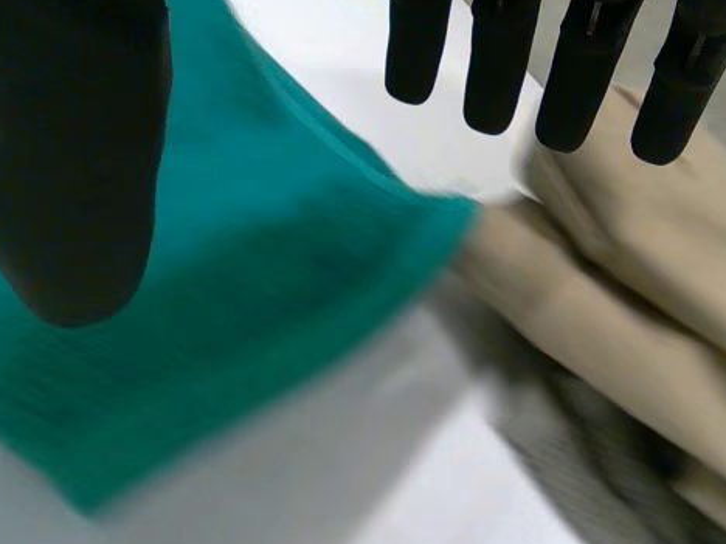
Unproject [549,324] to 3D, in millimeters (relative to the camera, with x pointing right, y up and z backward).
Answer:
(67, -19, -216)

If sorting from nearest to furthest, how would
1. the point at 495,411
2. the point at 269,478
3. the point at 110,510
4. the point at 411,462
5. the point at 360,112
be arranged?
the point at 110,510, the point at 269,478, the point at 411,462, the point at 495,411, the point at 360,112

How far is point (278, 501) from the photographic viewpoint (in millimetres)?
166

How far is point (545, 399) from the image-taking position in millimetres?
233

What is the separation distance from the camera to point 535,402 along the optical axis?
0.758 ft

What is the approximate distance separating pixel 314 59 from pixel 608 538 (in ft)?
0.896

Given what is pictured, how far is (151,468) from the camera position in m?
0.151

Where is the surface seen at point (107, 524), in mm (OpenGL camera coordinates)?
(-57, -57, -139)

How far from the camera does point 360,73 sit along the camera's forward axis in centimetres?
36.2

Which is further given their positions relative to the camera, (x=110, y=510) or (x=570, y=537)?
(x=570, y=537)

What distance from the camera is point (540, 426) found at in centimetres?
22.8

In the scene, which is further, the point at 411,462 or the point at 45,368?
the point at 411,462

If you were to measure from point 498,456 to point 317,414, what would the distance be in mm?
80

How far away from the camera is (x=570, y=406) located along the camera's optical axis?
23.2cm

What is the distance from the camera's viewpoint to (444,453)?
0.213m

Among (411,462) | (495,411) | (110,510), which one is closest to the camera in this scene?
(110,510)

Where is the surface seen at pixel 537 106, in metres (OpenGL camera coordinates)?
(0.166, 0.157, -0.573)

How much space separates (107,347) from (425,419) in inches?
4.30

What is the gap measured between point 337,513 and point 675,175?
0.161 meters

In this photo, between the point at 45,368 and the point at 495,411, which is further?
the point at 495,411

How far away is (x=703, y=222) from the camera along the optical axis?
0.203 m

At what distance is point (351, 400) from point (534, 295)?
0.076m
